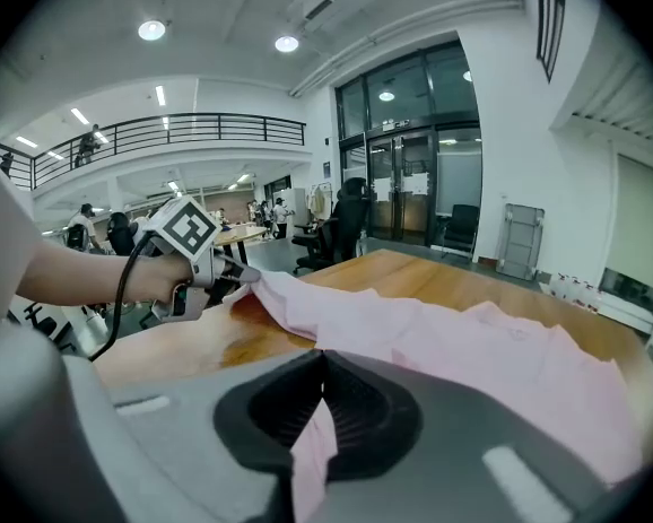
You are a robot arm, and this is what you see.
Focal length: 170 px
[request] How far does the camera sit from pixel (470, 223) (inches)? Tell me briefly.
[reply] I'd say 96.4 inches.
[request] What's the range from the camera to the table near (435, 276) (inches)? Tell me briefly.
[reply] 17.9 inches.
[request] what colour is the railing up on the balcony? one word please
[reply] black
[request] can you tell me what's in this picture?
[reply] a gripper and a second hand-held one are holding a piece of clothing on a wooden table, in a big white room with a railed balcony and glass doors.
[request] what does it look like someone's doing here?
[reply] folding or spreading out a garment
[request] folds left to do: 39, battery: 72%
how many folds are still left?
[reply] 39 folds
